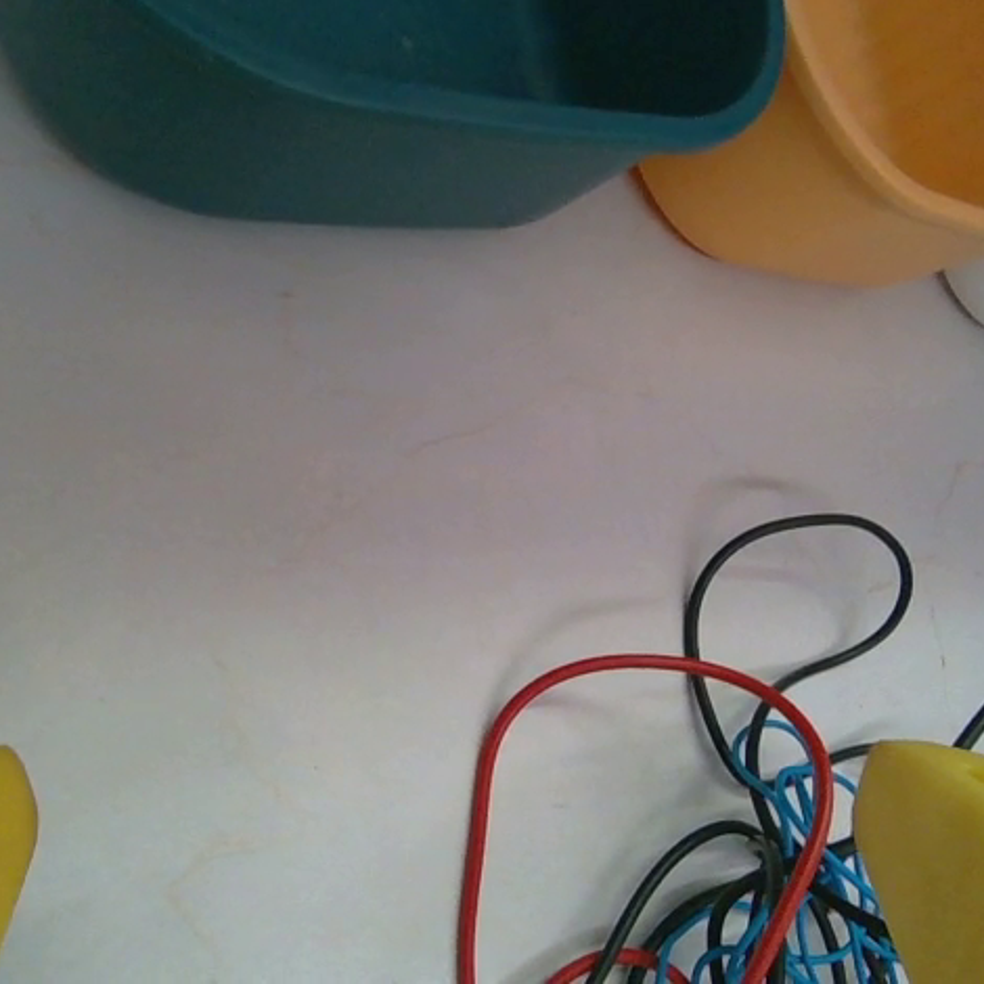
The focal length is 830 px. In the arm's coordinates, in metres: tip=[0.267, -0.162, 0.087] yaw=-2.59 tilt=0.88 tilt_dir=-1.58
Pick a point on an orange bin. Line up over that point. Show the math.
Orange bin: pixel (922, 141)
Going straight down, the gripper lands at: (235, 755)
Error right in the picture ≈ 0.241 m
Error up in the picture ≈ 0.207 m
Picture right, in the arm's axes = (cos(yaw), sin(yaw)) = (cos(-2.59), sin(-2.59)) = (-0.852, -0.524)
Picture up, in the arm's axes = (-sin(yaw), cos(yaw)) = (0.524, -0.852)
Move = error right · picture right + error up · picture up = 0.241 · (-0.852, -0.524) + 0.207 · (0.524, -0.852) = (-0.097, -0.303) m
New position = tip + move = (0.267, -0.162) + (-0.097, -0.303) = (0.170, -0.465) m
Length of the move = √((-0.097)² + (-0.303)²) = 0.318 m
Lined up to begin with (within 0.02 m)? 0.318 ≥ 0.02, so no
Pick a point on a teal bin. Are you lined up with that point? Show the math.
Teal bin: pixel (377, 103)
Going straight down, the gripper lands at: (235, 755)
Error right in the picture ≈ -0.006 m (as if seen from straight overhead; perspective puts the point's pixel right of the landing spot)
Error up in the picture ≈ 0.093 m
Picture right, in the arm's axes = (cos(yaw), sin(yaw)) = (cos(-2.59), sin(-2.59)) = (-0.852, -0.524)
Picture up, in the arm's axes = (-sin(yaw), cos(yaw)) = (0.524, -0.852)
Move = error right · picture right + error up · picture up = -0.006 · (-0.852, -0.524) + 0.093 · (0.524, -0.852) = (0.054, -0.076) m
New position = tip + move = (0.267, -0.162) + (0.054, -0.076) = (0.321, -0.238) m
Length of the move = √(0.054² + (-0.076)²) = 0.093 m
Lined up (within 0.02 m)? 0.093 ≥ 0.02, so no
